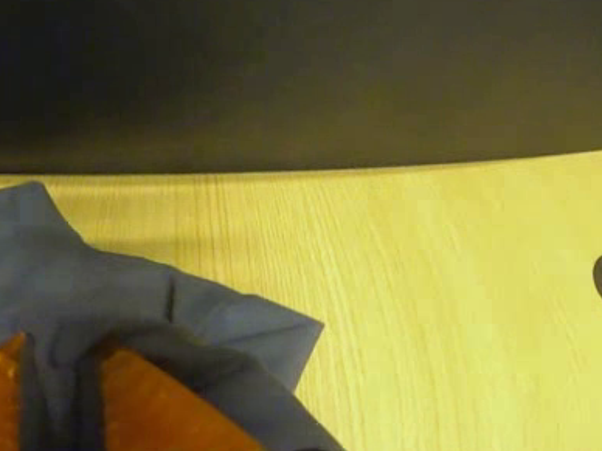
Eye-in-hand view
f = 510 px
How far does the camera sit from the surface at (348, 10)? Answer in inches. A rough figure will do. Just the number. 7
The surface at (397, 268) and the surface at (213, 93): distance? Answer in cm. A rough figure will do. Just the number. 16
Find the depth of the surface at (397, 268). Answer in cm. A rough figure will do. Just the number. 29
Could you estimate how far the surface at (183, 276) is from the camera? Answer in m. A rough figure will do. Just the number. 0.25
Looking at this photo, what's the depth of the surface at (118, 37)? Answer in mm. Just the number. 175
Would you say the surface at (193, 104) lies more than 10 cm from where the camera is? yes
